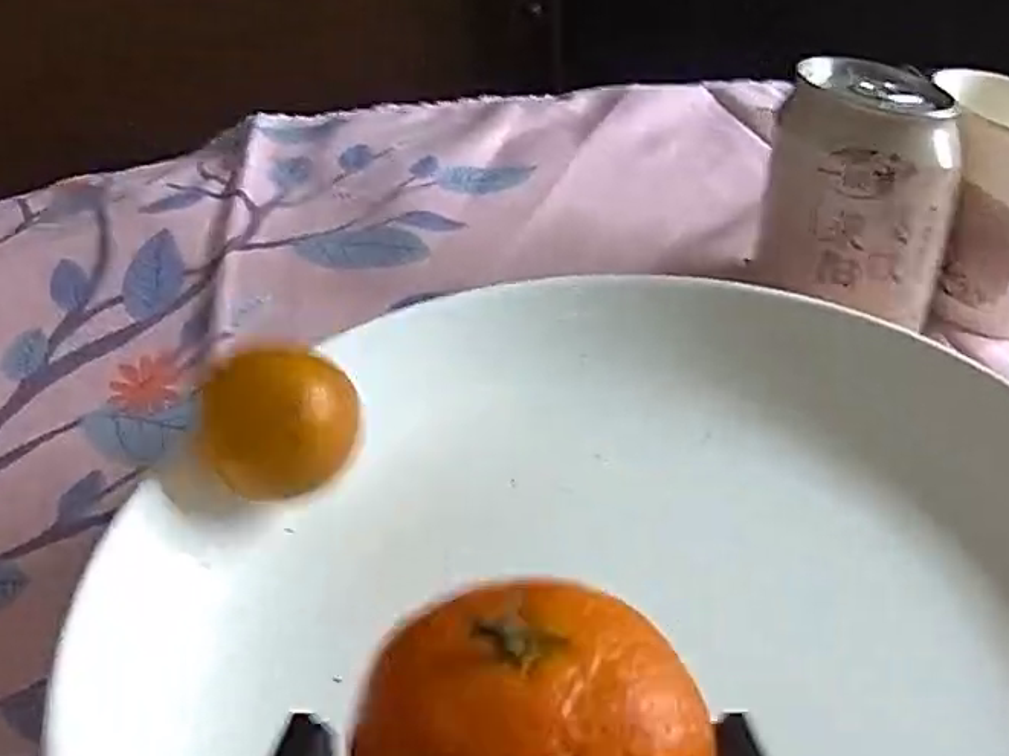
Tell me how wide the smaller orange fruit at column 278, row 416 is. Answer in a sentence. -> In reality, the smaller orange fruit at column 278, row 416 is 0.036 m wide.
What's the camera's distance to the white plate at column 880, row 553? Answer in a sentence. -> The scene depth at the white plate at column 880, row 553 is 0.229 m.
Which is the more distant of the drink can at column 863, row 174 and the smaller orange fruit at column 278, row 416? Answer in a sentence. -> Out of the drink can at column 863, row 174 and the smaller orange fruit at column 278, row 416, the one further from the camera is the drink can.
